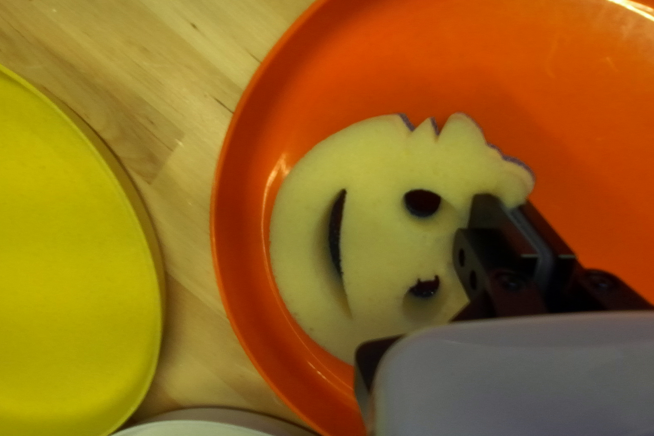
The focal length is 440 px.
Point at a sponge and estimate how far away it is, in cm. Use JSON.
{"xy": [377, 211], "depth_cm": 16.3}
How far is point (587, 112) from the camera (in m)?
0.175
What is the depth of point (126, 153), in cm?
22.4
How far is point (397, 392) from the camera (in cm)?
6.9
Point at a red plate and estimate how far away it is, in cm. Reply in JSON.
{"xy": [587, 137], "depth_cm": 17.7}
